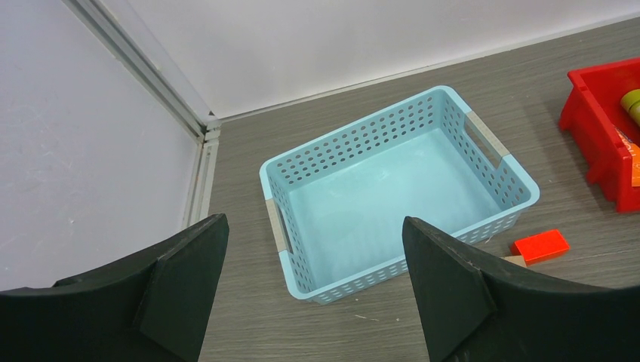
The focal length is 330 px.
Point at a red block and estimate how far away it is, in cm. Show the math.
Location: (540, 246)
Endpoints: (536, 234), (544, 260)
Size in pixels = √((544 − 536)² + (260 − 234)²) = 27 px
Actual size ≈ 3.1 cm
Depth = focal length × actual size / size in pixels = 330 × 3.1 / 27 = 37.9 cm
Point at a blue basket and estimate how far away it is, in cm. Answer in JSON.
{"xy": [392, 196], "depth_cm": 47.9}
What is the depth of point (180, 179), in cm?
64.1
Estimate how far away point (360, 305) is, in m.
0.42
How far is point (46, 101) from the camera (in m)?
0.41
